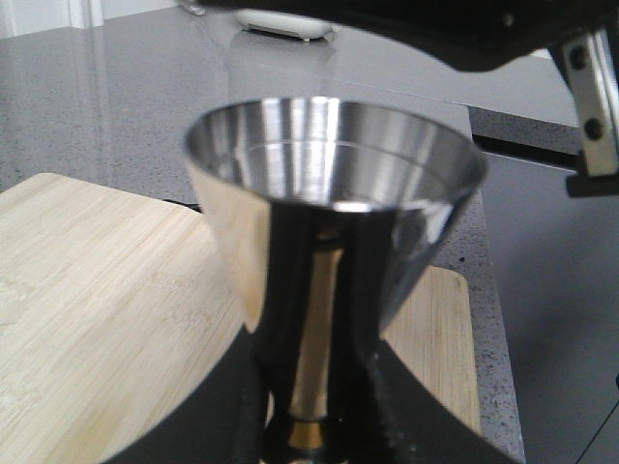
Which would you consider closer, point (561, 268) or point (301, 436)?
point (301, 436)

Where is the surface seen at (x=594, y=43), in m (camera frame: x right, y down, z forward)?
(0.058, -0.034, 0.098)

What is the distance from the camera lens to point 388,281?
7.0 centimetres

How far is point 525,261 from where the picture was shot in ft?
2.38

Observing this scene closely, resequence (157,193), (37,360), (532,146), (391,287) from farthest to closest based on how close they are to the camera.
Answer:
(532,146)
(157,193)
(37,360)
(391,287)

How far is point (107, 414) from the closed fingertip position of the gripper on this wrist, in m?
0.10

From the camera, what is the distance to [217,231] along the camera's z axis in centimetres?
7.6

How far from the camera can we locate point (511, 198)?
0.69 metres

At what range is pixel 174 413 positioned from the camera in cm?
6.8

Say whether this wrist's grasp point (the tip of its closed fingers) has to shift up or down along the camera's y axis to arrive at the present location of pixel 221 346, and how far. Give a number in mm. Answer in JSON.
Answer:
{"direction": "down", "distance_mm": 25}

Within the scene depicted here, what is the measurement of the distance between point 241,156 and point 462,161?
48 millimetres

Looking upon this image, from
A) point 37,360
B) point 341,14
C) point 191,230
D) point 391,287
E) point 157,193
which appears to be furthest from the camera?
point 157,193

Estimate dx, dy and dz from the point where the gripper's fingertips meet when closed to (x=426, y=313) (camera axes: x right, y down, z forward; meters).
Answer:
(0.059, 0.018, 0.125)

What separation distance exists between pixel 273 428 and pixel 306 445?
20 millimetres

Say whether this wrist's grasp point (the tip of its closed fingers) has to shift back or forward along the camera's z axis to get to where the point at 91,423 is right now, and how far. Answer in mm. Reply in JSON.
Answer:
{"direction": "forward", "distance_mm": 53}

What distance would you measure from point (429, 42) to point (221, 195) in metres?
0.06

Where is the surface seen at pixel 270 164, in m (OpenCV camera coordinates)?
(-0.010, -0.011, 0.114)

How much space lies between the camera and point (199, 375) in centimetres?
19.1

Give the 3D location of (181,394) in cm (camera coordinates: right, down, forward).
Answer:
(-4.9, 7.0, 18.3)

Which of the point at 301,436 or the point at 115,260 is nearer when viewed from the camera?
the point at 301,436

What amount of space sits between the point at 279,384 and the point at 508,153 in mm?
677

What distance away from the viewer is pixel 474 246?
1.112ft

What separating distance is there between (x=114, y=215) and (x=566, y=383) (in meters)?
0.78

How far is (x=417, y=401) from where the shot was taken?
73mm

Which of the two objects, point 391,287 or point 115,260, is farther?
point 115,260

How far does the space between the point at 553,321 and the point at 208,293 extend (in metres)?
0.68

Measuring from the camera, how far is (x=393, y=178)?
4.45 inches
